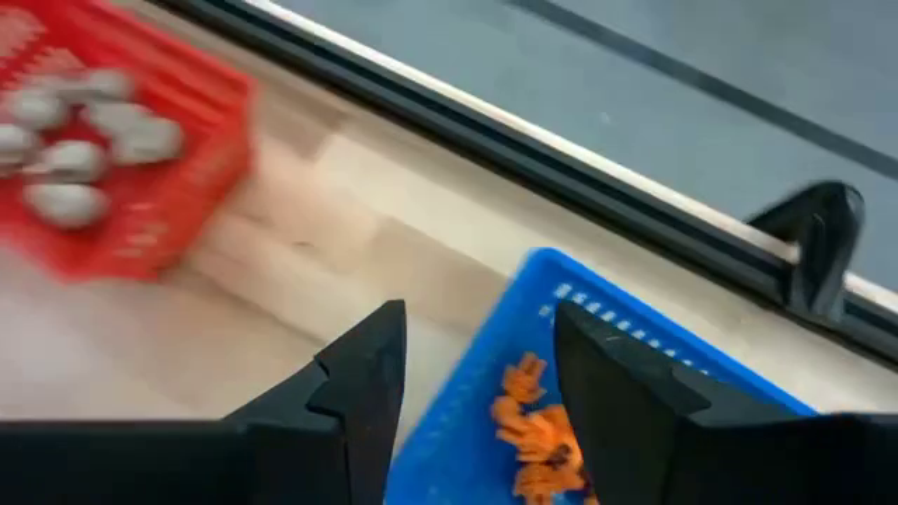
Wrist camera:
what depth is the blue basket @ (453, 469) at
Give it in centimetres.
20.5
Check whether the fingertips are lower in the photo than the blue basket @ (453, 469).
no
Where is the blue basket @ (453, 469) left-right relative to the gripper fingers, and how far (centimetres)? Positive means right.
-0.8
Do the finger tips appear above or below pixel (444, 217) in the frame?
below
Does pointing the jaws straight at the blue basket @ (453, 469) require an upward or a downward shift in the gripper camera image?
down
